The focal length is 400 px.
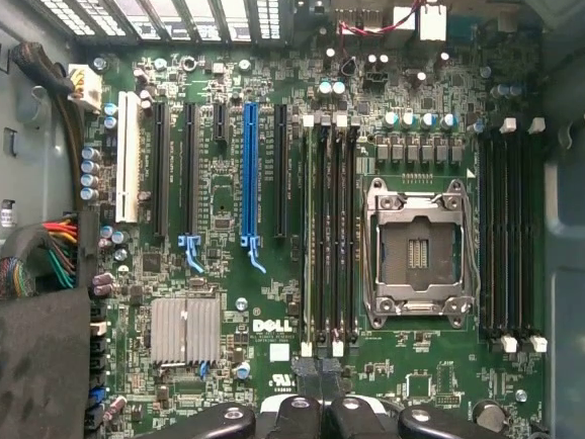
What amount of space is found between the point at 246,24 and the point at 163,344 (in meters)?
0.215

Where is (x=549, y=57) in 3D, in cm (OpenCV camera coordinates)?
(18.0, -11.4, 27.5)

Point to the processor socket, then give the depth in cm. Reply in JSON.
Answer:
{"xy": [421, 247], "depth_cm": 27.6}

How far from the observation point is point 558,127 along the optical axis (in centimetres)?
26.7

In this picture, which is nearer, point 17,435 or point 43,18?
point 17,435

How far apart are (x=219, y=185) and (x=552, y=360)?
260mm

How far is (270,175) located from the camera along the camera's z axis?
278 mm

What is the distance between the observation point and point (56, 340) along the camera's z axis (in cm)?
21.2

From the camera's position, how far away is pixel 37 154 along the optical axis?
240 millimetres

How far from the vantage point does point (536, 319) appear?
0.274 metres

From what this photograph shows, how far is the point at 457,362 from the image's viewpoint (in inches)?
10.86

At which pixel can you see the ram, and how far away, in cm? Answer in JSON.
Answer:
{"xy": [309, 225], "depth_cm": 27.2}

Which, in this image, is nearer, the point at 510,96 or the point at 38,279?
the point at 38,279

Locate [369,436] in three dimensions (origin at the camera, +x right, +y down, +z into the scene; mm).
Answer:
(16, 44, 80)

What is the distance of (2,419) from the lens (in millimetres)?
174

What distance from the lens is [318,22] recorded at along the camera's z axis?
27.5 cm

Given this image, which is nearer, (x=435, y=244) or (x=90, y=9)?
(x=90, y=9)

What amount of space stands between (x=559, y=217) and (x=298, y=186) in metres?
0.182

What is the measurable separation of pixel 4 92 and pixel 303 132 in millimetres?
171
